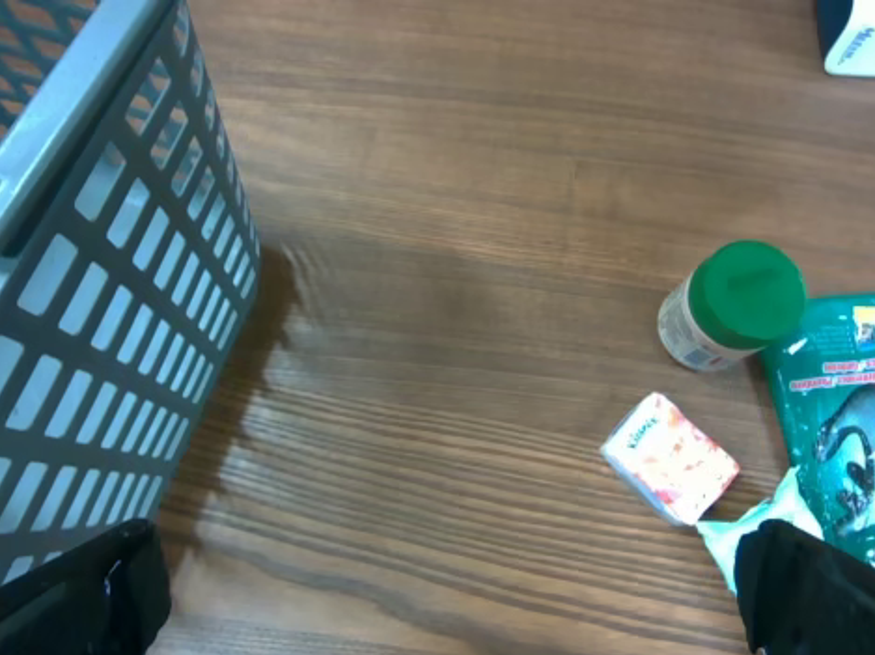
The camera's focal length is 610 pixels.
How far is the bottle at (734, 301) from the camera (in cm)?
39.2
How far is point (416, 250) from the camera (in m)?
0.463
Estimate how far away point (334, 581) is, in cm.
39.1
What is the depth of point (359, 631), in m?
0.384
